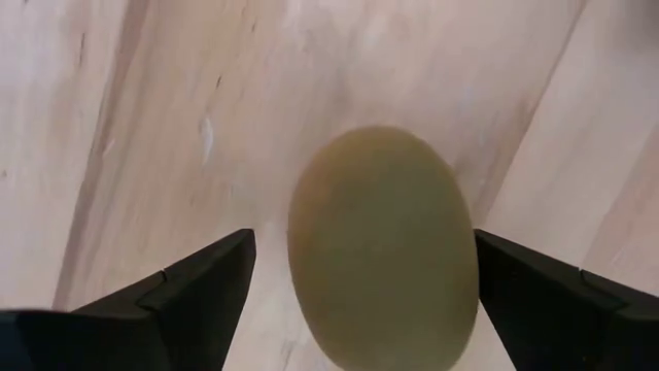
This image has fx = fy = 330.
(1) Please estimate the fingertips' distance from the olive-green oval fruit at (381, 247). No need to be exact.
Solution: Estimated at 0.03 m.
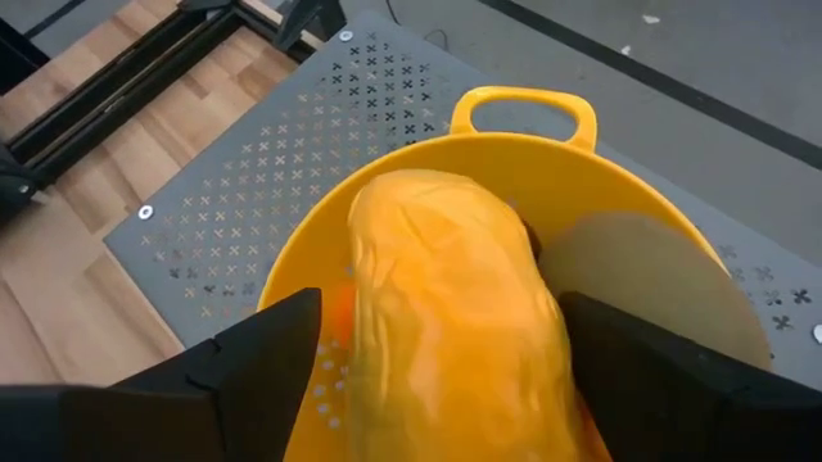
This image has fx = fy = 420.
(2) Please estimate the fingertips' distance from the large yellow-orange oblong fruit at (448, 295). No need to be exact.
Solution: Estimated at 0.02 m.
